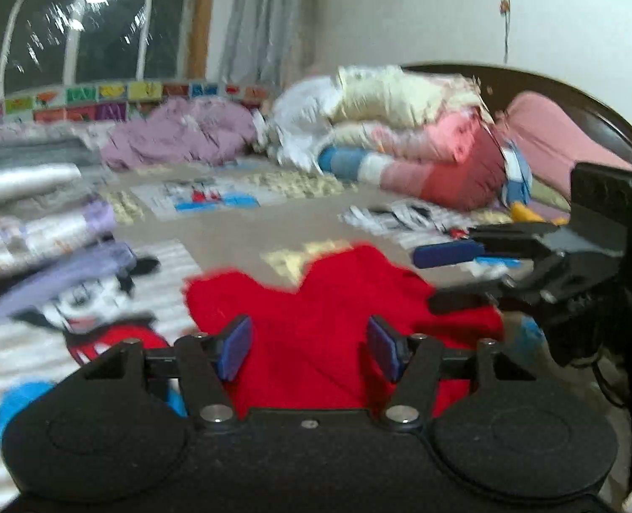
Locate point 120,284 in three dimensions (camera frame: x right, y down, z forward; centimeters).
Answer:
(-21.6, 3.2, 29.7)

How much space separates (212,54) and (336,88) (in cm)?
95.8

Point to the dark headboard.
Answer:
(561,92)

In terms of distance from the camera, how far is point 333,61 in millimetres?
1650

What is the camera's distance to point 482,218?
0.700 meters

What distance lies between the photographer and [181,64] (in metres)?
1.392

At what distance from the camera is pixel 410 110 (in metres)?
0.747

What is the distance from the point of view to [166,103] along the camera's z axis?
1.295 metres

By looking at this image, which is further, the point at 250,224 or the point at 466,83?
the point at 466,83

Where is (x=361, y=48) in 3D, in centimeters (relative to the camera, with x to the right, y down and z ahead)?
(26.5, -118.4, 149.2)

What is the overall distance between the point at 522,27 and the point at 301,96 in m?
1.062

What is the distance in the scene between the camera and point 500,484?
0.036 meters

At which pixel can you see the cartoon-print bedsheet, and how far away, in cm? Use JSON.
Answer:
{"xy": [233, 239], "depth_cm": 45.0}

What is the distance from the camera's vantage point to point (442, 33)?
1132 mm

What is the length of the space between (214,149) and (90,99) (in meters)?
0.733

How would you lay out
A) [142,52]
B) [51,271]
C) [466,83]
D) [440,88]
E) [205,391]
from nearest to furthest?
[205,391]
[51,271]
[440,88]
[466,83]
[142,52]

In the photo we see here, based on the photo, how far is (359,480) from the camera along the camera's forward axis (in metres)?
0.044

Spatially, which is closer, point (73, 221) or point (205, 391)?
point (205, 391)

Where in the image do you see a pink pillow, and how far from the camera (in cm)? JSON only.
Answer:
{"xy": [553, 134], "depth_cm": 78.0}

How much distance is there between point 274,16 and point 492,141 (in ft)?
4.881

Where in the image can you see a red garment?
[330, 306]
